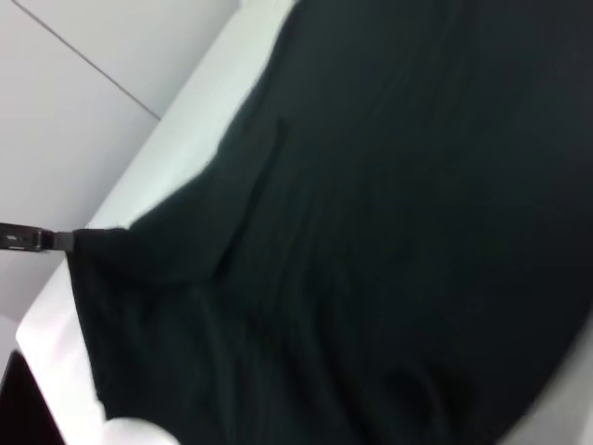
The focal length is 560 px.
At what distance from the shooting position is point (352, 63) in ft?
1.705

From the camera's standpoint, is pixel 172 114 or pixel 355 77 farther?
pixel 172 114

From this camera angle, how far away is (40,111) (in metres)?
0.869

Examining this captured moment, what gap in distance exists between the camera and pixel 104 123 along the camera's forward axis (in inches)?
36.22

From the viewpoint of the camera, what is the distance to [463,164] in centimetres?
35.1

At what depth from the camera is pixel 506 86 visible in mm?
363

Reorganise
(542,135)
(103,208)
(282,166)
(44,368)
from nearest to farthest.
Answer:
(542,135) → (282,166) → (44,368) → (103,208)

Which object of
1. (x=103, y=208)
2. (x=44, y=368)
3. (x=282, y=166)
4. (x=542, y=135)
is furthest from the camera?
(x=103, y=208)

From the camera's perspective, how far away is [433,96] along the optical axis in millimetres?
408

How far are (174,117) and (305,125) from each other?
15.18 inches

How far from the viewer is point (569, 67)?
0.334 metres

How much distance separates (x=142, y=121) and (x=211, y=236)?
516 millimetres

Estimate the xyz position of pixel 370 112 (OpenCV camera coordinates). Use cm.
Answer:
(5.5, -9.0, 45.2)

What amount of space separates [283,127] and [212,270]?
16.0 cm

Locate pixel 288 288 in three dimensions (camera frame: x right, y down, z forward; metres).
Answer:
(-0.009, 0.046, 0.396)

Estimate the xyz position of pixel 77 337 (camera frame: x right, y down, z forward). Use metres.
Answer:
(-0.245, 0.124, 0.619)

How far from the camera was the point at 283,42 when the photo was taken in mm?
667

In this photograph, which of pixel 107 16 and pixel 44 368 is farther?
pixel 107 16

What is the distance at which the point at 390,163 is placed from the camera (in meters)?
0.401

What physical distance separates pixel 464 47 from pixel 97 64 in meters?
0.669

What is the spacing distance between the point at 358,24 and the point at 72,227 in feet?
1.958

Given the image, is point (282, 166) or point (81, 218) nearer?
point (282, 166)

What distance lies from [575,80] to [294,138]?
0.252m
